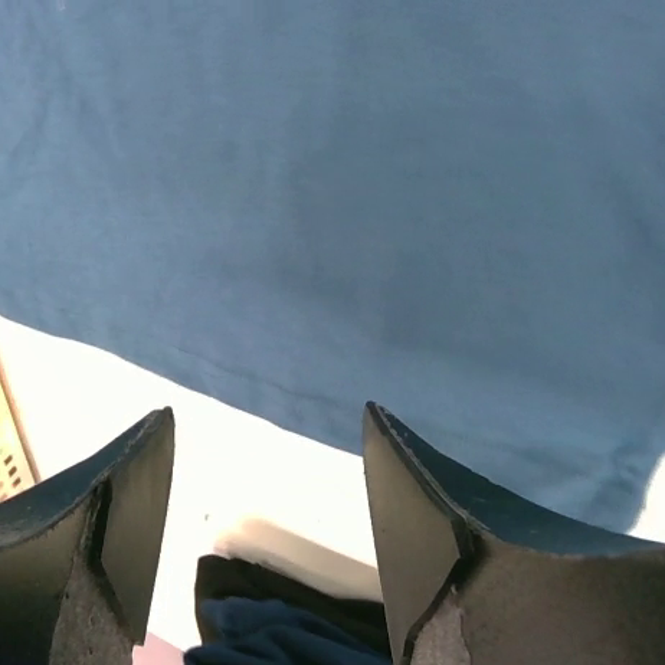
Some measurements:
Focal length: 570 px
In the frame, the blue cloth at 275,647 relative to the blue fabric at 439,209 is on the left.
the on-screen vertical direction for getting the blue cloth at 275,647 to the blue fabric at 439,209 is up
